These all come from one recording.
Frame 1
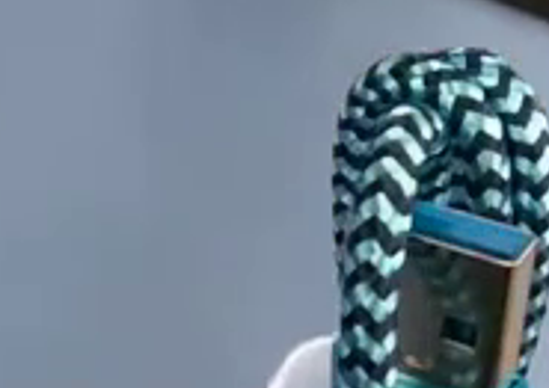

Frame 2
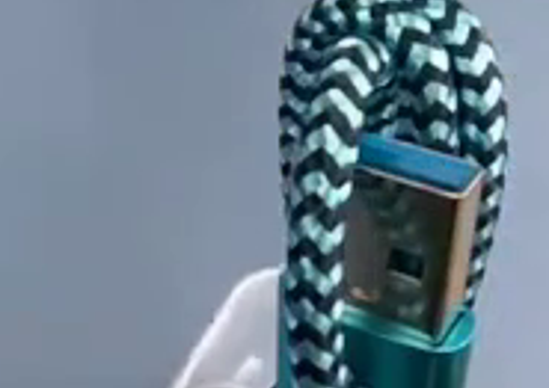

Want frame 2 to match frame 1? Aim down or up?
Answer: up
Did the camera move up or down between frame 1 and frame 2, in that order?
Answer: down
